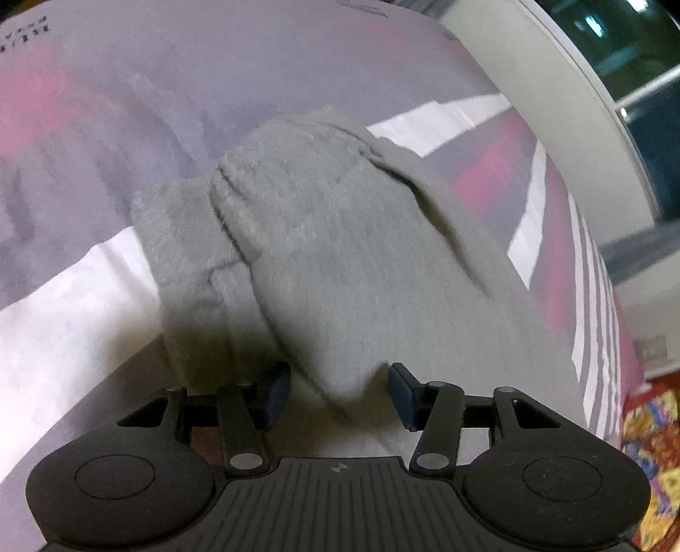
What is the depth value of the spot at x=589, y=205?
That's 136.0 centimetres.
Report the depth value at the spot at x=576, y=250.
It's about 54.1 centimetres away.
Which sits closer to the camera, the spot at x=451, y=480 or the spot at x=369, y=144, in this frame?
The spot at x=451, y=480 is nearer.
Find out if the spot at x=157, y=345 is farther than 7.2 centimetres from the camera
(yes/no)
yes
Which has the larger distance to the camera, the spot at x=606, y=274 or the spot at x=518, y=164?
The spot at x=606, y=274 is deeper.
